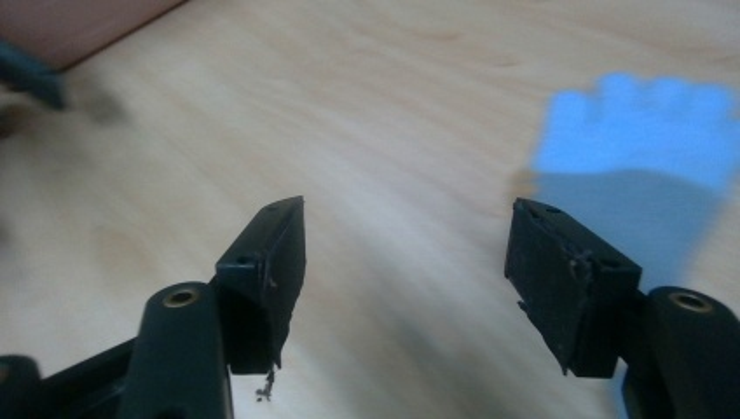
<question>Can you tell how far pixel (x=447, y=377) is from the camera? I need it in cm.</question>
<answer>That's 13.6cm.</answer>
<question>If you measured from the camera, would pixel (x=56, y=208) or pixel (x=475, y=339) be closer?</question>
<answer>It's pixel (x=475, y=339).</answer>
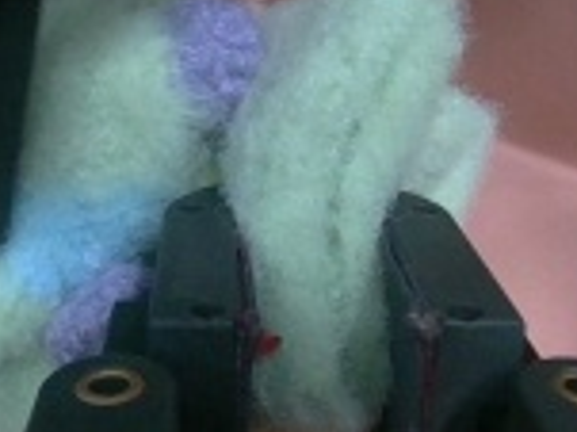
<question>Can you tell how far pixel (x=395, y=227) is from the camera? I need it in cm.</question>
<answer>That's 9.4cm.</answer>
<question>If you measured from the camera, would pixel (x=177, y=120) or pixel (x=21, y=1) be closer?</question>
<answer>It's pixel (x=21, y=1).</answer>
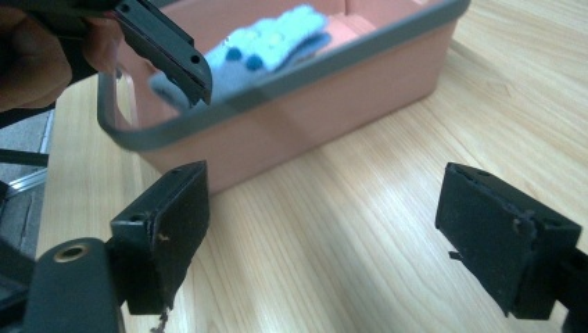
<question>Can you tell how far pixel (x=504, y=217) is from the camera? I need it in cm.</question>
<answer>That's 6.9cm.</answer>
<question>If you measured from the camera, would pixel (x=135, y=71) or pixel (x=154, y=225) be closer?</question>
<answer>It's pixel (x=154, y=225).</answer>
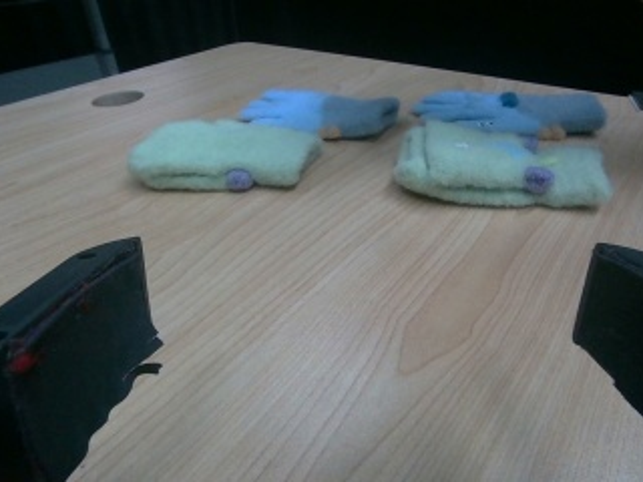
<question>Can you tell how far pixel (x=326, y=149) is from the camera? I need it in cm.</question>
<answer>That's 31.4cm.</answer>
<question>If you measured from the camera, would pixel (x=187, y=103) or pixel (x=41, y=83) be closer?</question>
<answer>It's pixel (x=187, y=103).</answer>
